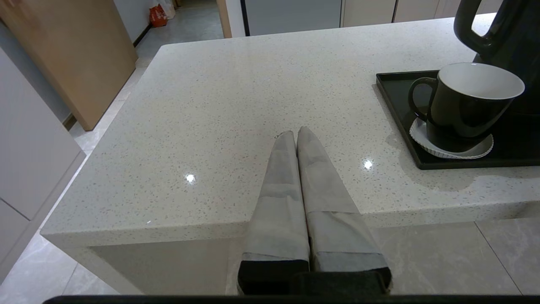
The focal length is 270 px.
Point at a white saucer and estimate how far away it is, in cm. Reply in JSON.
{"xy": [481, 150], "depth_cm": 36.4}
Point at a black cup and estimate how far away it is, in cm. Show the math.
Location: (477, 88)
Edge pixels: (449, 64), (489, 133)
Size in pixels = √((489 - 449)² + (133 - 64)²) = 80 px
Physical size ≈ 10.4 cm
Depth = focal length × physical size / size in pixels = 270 × 10.4 / 80 = 35.1 cm
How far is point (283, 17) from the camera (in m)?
1.604
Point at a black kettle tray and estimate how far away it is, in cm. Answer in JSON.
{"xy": [514, 152], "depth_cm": 38.2}
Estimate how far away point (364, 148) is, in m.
0.420
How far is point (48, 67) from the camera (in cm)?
174.4
